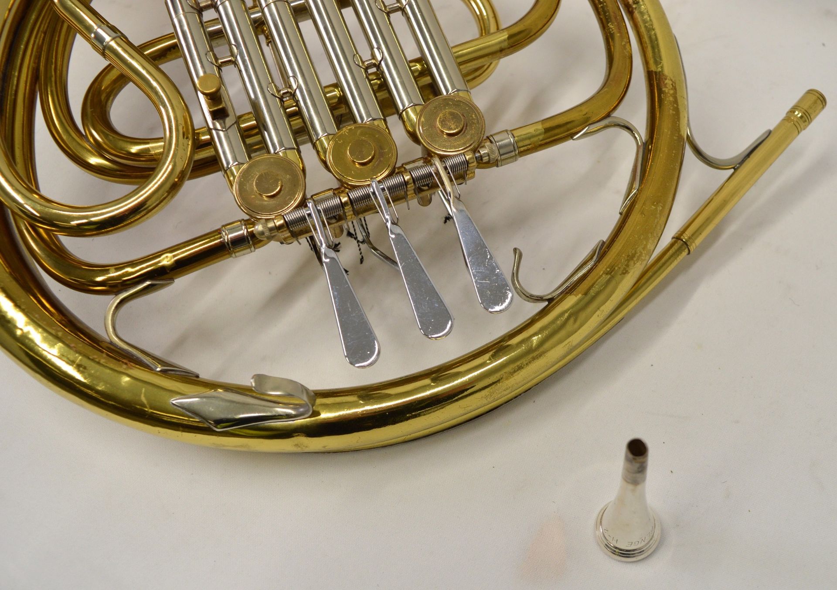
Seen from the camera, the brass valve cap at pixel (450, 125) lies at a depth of 499 millimeters.
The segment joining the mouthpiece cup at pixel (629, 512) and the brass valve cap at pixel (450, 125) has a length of 170 millimeters.
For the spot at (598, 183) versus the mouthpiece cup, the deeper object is the spot at (598, 183).
